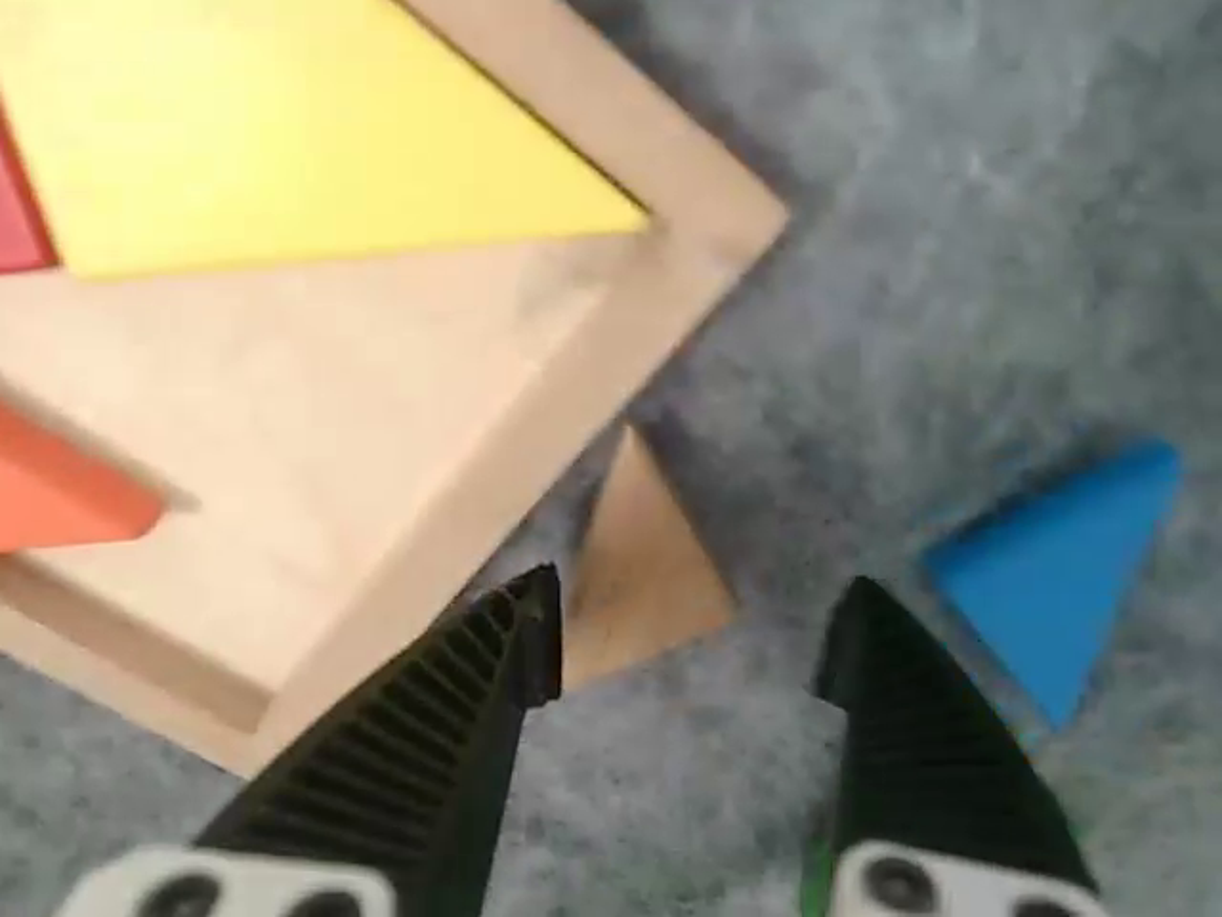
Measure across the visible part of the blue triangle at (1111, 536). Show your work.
Physical size ≈ 3.4 cm
Opposite edges: (986, 645), (1179, 477)
Size in pixels = √((1179 - 986)² + (645 - 477)²) = 256 px
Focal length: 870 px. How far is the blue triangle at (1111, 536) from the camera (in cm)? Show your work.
Depth = focal length · physical size / size in pixels = 870 · 3.4 / 256 = 11.6 cm
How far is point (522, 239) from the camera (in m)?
0.100
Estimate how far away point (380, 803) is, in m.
0.085
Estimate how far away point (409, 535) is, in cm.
12.4
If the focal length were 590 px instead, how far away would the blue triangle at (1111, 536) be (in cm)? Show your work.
Depth = focal length · physical size / size in pixels = 590 · 3.4 / 256 = 7.8 cm
